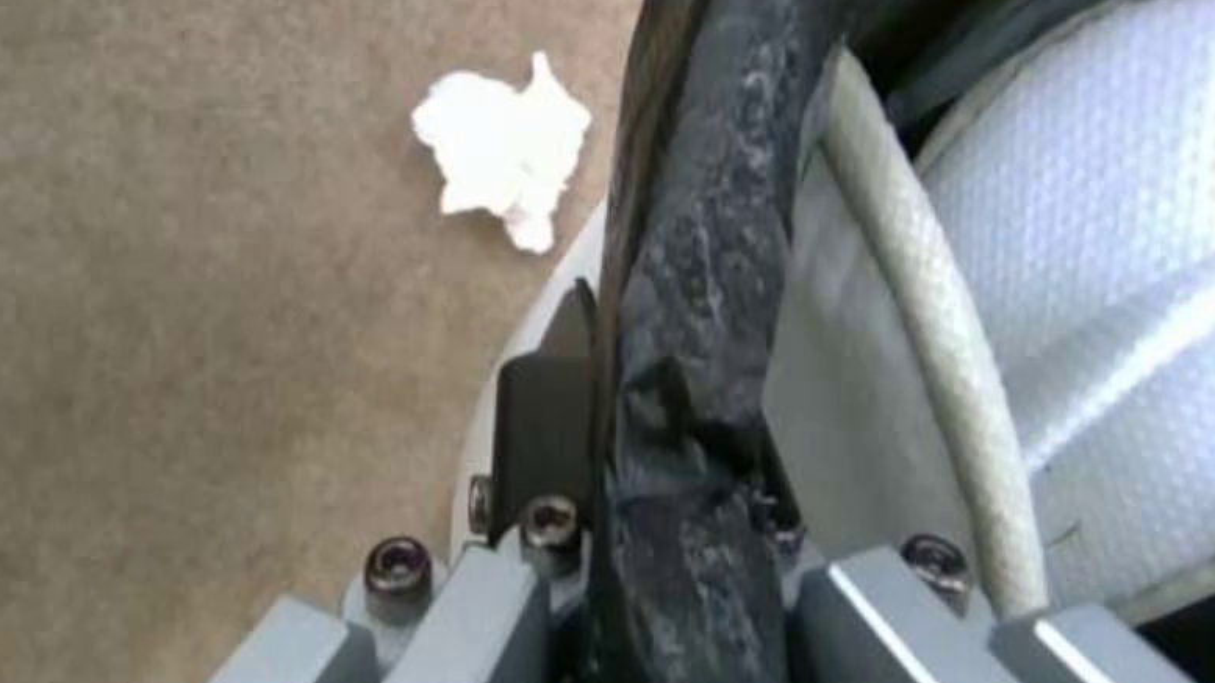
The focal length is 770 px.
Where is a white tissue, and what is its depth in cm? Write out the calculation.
Pixel: (507, 143)
Opposite edges: (413, 113), (575, 164)
Size in pixels = sqrt((575 - 413)**2 + (164 - 113)**2) = 170 px
True size ~ 9.7 cm
Distance from the camera = focal length * true size / size in pixels = 770 * 9.7 / 170 = 43.9 cm
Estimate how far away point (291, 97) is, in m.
0.439
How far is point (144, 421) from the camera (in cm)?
37.6
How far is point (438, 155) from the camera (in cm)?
41.4
